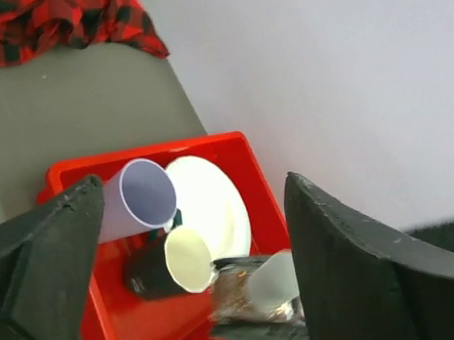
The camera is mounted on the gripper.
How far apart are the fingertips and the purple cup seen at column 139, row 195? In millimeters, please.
397
